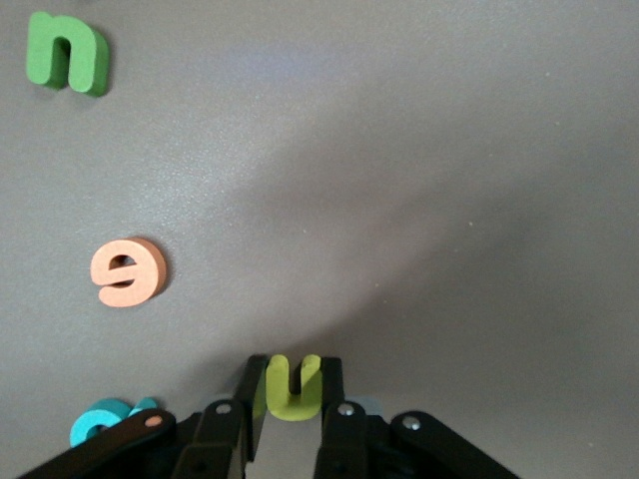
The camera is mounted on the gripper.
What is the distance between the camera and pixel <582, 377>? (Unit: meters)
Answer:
0.160 m
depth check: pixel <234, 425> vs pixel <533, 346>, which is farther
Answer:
Pixel <533, 346>
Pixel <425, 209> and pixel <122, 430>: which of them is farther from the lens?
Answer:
Pixel <425, 209>
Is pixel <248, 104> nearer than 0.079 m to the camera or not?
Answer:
No
